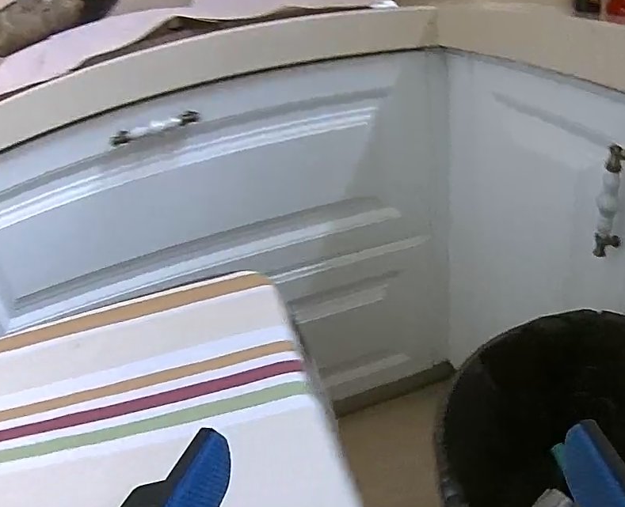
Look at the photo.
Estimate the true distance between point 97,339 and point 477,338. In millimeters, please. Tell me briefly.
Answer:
From point 97,339 to point 477,338 it is 650 millimeters.
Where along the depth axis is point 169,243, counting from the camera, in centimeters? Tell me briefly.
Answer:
The camera is separated from point 169,243 by 68.9 centimeters.
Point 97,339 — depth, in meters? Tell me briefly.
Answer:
Point 97,339 appears at a camera distance of 0.348 meters.
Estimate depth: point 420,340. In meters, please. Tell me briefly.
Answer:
The depth of point 420,340 is 0.914 meters.
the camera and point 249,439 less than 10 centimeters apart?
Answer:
no
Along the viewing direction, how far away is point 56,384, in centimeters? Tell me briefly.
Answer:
The distance from the camera to point 56,384 is 30.8 centimeters.
